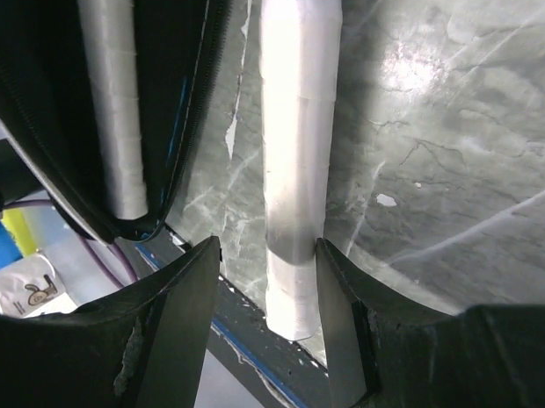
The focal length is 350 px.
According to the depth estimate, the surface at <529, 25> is eighty-six millimetres from the camera.
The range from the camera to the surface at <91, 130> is one hundred ninety-four millimetres.
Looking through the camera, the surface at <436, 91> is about one hundred seven millimetres away.
